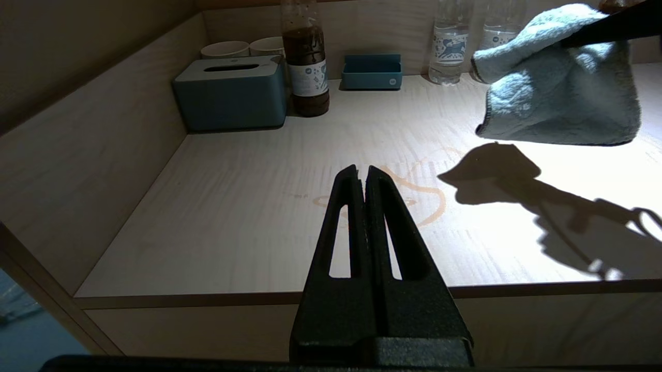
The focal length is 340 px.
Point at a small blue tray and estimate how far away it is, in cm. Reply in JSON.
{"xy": [372, 72], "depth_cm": 67.3}
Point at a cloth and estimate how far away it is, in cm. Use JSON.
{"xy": [558, 98], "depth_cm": 30.2}
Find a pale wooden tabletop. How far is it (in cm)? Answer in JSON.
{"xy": [232, 206], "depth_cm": 41.5}
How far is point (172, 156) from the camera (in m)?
0.515
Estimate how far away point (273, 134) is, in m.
0.545
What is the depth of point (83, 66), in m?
0.359
